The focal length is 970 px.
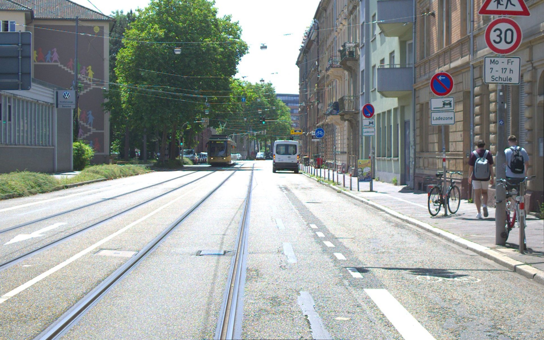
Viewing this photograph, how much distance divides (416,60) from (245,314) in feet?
116

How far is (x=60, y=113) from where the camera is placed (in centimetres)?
6489

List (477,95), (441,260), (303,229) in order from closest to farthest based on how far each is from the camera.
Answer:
(441,260)
(303,229)
(477,95)

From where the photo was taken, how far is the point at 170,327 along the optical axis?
864 cm

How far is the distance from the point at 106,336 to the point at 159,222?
507 inches

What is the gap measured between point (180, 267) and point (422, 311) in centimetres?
435

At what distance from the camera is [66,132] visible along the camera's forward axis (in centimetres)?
6606

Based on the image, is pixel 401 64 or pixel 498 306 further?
pixel 401 64

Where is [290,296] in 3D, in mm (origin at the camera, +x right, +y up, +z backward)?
(224, -1411, -10601)

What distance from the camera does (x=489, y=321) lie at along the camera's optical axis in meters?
9.25

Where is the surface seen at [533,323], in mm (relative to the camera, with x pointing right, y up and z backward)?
(2481, -1467, -9161)

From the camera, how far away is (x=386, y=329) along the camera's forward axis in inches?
340

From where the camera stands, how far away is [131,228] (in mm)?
19168

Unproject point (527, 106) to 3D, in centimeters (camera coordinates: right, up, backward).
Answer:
(651, 151, -2457)

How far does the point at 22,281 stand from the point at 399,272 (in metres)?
4.88

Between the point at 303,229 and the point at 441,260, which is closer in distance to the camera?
the point at 441,260

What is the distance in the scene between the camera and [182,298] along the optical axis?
10.3m

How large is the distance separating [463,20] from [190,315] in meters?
24.2

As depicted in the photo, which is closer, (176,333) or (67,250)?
(176,333)

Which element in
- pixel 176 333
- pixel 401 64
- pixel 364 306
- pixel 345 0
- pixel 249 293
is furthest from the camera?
pixel 345 0

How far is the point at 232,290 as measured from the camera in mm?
10935

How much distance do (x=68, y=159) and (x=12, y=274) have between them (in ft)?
186

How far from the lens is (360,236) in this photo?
18.5 m
